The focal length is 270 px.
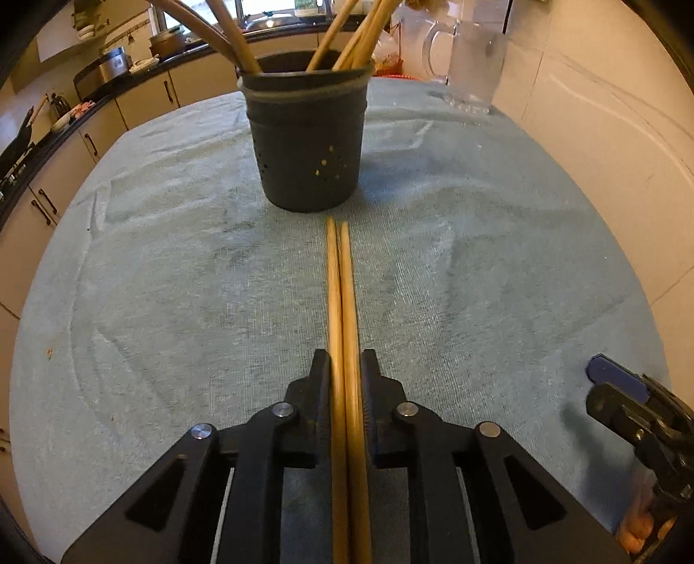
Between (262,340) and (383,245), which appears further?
(383,245)

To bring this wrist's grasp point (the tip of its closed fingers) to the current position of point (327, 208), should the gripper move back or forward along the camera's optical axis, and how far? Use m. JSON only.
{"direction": "forward", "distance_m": 0.046}

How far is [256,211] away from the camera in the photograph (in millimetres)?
177

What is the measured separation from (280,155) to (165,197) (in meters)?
0.139

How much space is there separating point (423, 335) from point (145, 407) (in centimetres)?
15.9

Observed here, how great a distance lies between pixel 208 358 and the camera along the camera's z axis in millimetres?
124

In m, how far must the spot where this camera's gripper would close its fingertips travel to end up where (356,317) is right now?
0.022

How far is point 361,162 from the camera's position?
0.681 feet

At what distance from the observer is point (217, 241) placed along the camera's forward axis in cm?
16.4

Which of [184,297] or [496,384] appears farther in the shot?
[184,297]

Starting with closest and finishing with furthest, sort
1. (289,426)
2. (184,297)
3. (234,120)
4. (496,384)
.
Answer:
(289,426), (496,384), (184,297), (234,120)

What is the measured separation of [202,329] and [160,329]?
0.102 feet

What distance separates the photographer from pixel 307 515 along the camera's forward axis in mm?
86

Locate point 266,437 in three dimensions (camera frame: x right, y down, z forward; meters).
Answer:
(-0.022, 0.042, 0.065)

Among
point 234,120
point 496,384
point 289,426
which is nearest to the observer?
point 289,426

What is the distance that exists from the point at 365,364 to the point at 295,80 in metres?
0.132

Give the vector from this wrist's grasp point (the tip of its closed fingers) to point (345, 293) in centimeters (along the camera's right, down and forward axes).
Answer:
(0.0, -3.2, 1.2)

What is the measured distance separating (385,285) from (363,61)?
133 mm

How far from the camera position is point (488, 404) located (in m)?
0.112

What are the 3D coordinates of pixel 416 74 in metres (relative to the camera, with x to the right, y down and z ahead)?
(0.272, -0.818, 0.747)

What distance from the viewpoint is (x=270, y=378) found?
0.120 meters

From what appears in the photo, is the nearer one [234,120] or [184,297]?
[184,297]

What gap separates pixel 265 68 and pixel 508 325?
8.66 inches

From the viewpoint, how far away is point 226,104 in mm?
304

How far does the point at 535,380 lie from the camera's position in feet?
0.383

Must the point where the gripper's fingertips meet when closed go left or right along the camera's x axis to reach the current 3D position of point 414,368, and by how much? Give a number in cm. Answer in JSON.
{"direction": "right", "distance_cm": 3.4}

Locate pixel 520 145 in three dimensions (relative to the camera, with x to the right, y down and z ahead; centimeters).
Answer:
(23.0, -18.8, 25.7)
